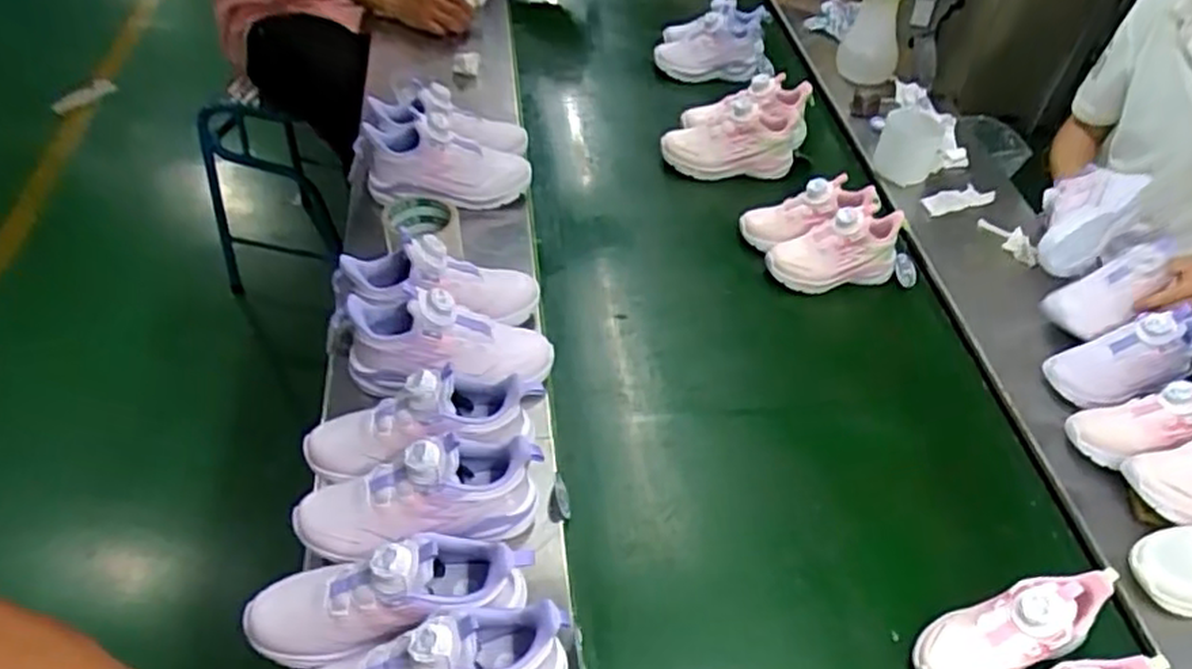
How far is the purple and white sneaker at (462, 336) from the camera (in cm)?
82.2
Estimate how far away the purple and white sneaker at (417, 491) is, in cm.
69.9
